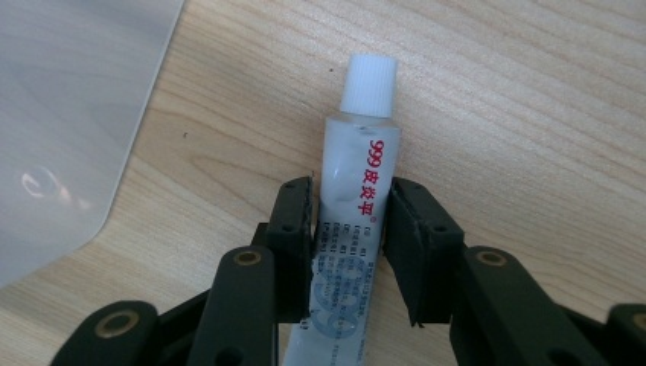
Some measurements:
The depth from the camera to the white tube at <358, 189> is 81 millimeters.
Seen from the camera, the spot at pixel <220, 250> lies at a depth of 121 millimeters.
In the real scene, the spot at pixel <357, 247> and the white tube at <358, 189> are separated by 15 millimeters, point to point.
